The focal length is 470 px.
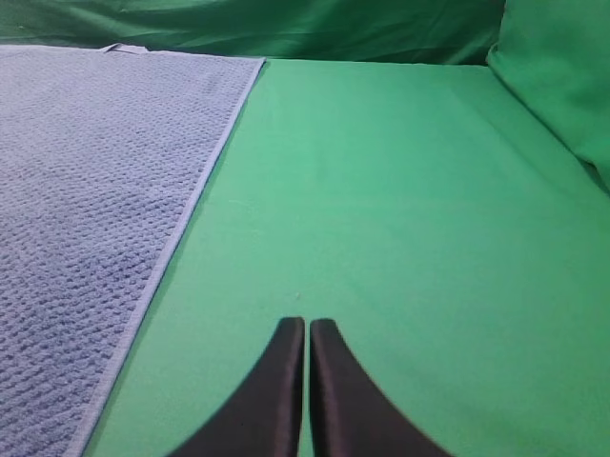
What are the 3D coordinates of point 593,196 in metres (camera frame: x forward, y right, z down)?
(0.403, 0.245, -0.017)

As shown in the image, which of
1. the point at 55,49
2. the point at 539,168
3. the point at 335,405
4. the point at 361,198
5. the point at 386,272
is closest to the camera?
the point at 335,405

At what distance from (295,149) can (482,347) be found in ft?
0.86

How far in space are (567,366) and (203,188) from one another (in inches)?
11.52

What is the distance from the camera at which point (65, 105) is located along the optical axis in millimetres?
534

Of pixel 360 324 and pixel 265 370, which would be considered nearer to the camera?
pixel 265 370

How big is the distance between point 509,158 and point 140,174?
34.4cm

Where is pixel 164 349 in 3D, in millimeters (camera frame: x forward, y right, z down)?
(272, -81, 77)

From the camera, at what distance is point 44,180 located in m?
0.41

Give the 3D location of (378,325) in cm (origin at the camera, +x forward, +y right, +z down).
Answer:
(28.9, 4.5, 6.7)

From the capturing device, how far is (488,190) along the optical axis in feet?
1.34

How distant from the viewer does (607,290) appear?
31.5 cm

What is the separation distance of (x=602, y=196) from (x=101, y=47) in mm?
697

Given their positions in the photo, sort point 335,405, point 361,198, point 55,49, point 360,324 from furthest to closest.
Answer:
point 55,49, point 361,198, point 360,324, point 335,405

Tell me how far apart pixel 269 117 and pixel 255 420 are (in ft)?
1.54

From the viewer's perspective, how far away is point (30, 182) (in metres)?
0.40

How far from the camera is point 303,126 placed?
0.51 m

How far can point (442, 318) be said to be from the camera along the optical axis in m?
0.29

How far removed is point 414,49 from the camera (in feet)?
2.25

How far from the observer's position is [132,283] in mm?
312

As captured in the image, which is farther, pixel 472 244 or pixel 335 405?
pixel 472 244

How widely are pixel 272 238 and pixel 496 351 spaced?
169mm
